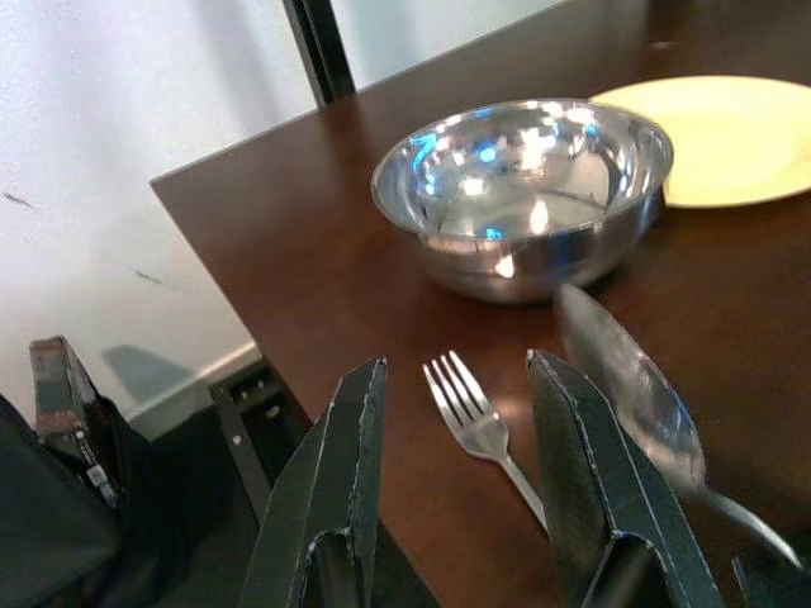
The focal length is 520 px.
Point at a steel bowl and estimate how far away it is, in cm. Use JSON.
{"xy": [520, 199], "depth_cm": 32.6}
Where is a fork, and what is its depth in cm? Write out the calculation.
Position in the image: (469, 412)
Edges: (473, 455), (509, 432)
Apparent span = √((509 - 473)² + (455 - 432)²) = 43 px
Physical span ≈ 2.0 cm
Depth = focal length × physical span / apparent span = 520 × 2.0 / 43 = 24.2 cm
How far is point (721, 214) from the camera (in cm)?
31.9
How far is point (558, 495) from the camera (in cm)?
8.7
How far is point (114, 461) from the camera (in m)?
0.811
